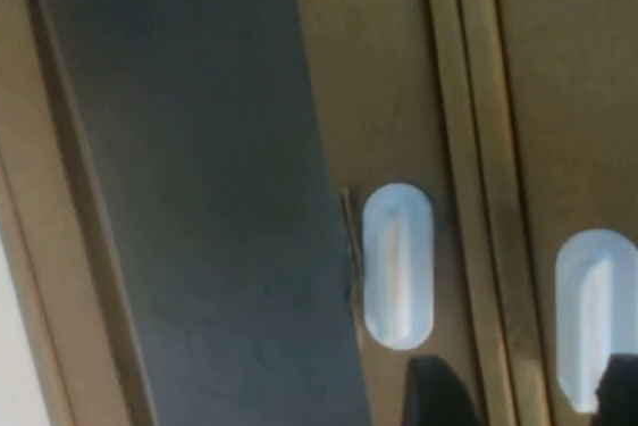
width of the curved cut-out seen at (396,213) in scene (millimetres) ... 15
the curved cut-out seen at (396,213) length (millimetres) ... 37
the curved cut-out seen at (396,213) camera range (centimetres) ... 14.9
